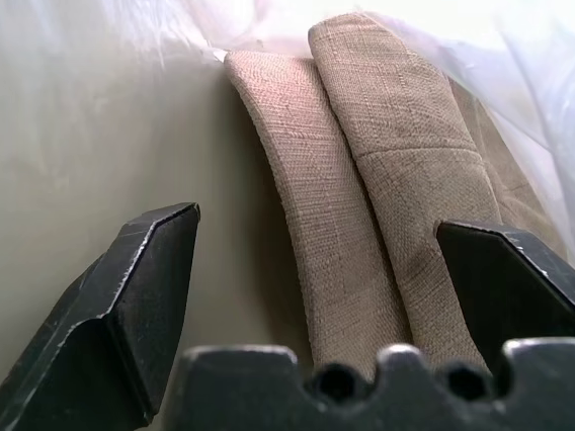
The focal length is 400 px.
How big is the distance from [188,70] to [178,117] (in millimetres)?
18

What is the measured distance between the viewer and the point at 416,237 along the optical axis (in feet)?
0.376

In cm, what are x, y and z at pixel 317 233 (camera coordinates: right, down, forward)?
(0.8, 0.4, 10.2)

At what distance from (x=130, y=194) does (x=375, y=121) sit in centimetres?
7.4

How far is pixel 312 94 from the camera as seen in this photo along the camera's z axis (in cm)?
12.5

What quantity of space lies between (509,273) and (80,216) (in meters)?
0.091

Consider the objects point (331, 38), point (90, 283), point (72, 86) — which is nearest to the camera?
point (90, 283)

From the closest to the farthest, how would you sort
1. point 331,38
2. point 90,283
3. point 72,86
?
point 90,283
point 72,86
point 331,38

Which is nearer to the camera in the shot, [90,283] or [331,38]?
[90,283]

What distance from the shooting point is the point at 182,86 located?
12.1 centimetres

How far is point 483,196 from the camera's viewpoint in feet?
0.405

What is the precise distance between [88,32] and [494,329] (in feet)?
0.388

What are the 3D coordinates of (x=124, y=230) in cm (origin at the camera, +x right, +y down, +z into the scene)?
(-3.0, 0.3, 7.4)

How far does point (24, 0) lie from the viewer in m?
0.092

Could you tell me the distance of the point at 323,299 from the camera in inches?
3.86

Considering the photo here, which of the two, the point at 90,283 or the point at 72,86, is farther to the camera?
the point at 72,86

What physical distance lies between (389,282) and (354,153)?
0.130ft

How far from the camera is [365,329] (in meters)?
0.107

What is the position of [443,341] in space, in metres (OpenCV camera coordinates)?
(0.043, 0.035, 0.110)

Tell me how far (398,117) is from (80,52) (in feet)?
0.301

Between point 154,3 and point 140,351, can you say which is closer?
point 140,351

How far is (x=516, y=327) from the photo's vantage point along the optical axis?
2.81 inches

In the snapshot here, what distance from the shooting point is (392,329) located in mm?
113
